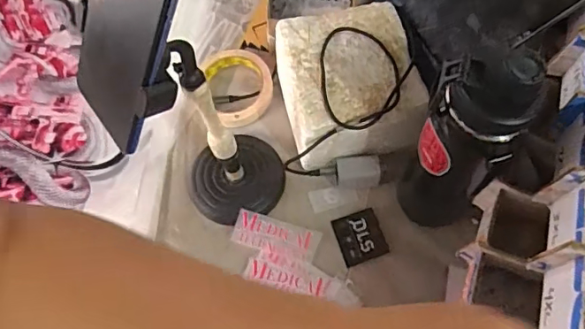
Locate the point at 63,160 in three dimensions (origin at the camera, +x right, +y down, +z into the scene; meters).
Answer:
(-0.266, -0.005, 0.635)

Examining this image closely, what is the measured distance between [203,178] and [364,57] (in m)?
0.227

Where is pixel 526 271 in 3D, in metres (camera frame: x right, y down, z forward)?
(0.184, 0.084, 0.401)

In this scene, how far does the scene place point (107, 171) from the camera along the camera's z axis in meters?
0.626

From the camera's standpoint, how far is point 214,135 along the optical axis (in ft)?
1.634

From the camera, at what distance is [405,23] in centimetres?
56.4

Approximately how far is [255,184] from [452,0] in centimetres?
29.4

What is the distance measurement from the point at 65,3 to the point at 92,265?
1.821ft

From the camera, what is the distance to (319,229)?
23.27 inches

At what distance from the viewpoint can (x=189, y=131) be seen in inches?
25.88

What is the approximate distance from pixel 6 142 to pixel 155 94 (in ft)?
1.328

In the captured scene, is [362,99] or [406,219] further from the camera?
[406,219]

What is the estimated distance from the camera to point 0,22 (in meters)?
0.710

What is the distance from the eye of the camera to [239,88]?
2.189 ft

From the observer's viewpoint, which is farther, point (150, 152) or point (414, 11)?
point (150, 152)

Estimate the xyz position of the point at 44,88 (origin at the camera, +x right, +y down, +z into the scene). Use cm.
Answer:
(-30.7, -9.5, 67.6)

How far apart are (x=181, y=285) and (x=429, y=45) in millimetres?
393

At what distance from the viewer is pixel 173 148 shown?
641mm

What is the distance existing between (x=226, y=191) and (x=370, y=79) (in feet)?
0.673

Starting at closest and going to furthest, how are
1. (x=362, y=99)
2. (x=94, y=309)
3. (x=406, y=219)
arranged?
(x=94, y=309) < (x=362, y=99) < (x=406, y=219)

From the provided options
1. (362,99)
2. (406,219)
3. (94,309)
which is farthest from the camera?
(406,219)

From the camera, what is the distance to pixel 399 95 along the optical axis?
515mm
